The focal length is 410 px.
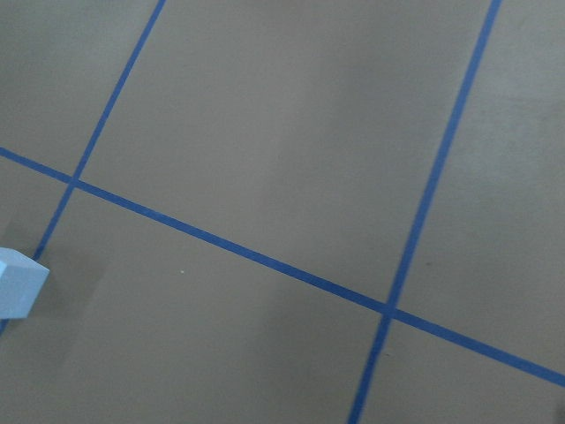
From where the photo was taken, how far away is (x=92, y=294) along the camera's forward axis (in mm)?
456

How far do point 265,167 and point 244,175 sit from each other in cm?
2.6

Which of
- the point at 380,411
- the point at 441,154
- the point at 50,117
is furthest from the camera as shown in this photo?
the point at 50,117

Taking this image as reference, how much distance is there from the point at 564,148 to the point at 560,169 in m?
0.022

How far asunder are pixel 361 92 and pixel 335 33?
8.5cm

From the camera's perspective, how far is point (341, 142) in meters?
0.446

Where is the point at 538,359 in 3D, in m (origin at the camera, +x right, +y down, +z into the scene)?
(0.228, 0.133, 0.362)

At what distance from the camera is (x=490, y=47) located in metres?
0.441

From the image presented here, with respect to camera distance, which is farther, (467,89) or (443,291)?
(467,89)

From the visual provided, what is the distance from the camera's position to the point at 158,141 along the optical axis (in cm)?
48.8

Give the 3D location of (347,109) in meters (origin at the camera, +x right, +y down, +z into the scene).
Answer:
(0.072, -0.112, 0.454)

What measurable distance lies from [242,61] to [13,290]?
36.2cm

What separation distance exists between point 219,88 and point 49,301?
315 millimetres

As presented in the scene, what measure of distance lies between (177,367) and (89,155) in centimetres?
27.6

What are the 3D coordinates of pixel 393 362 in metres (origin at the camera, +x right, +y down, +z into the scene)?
(0.104, 0.143, 0.383)

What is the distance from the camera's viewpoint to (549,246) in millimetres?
382

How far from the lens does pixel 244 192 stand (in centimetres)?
45.2

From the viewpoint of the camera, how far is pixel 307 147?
0.451 meters

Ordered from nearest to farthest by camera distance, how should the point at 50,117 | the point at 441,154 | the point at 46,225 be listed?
the point at 441,154
the point at 46,225
the point at 50,117

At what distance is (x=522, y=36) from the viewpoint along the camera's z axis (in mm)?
437

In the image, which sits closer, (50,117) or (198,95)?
(198,95)

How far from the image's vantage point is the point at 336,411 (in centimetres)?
38.1

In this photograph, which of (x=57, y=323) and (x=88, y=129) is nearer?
(x=57, y=323)
